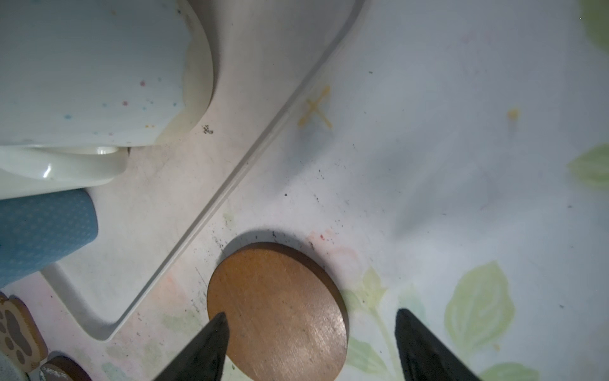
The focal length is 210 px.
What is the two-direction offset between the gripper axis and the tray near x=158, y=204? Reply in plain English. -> 12.0 centimeters to the left and 0.6 centimeters up to line up with the tray near x=158, y=204.
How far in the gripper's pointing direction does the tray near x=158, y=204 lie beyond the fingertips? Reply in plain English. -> About 9.2 centimeters, forward only.
